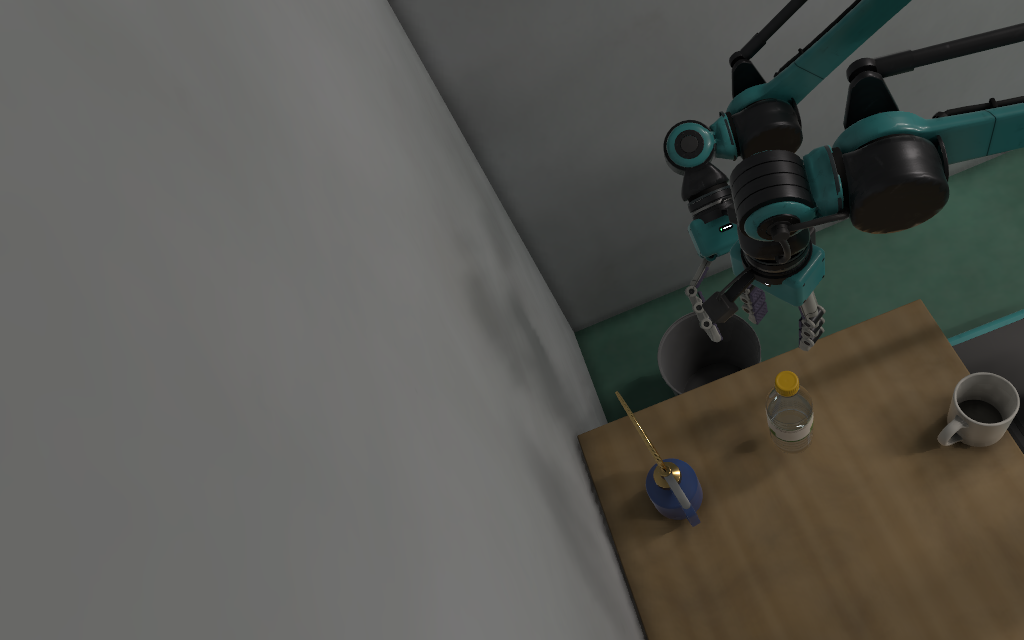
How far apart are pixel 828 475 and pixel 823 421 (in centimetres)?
8.6

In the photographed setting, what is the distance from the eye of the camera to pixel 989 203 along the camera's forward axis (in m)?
2.23

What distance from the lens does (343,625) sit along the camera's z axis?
36.3cm

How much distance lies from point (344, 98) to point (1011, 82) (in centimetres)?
187.8

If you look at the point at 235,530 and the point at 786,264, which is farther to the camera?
the point at 786,264

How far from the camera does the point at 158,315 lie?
1.055ft

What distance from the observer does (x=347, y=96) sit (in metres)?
0.80

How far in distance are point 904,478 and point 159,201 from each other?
1.17m

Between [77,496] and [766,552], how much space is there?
115.9 cm

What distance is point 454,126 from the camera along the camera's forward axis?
1604mm

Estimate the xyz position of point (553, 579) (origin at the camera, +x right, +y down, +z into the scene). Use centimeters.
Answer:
(4.0, 24.9, 81.0)

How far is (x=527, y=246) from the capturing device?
6.714ft

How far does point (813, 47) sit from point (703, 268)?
0.30 m

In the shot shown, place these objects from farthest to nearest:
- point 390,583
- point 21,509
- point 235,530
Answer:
point 390,583, point 235,530, point 21,509

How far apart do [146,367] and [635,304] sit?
2.16 m

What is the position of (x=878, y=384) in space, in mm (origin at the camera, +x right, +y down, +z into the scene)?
(567, 100, 1306)

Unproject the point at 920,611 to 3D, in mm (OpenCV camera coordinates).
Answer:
(556, 397, 1149)

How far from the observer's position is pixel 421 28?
4.790ft

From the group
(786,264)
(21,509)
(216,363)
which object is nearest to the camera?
(21,509)

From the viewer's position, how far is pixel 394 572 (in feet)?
1.45

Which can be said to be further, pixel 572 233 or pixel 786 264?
pixel 572 233

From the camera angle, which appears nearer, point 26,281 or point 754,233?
point 26,281

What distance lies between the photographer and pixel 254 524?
1.073 feet
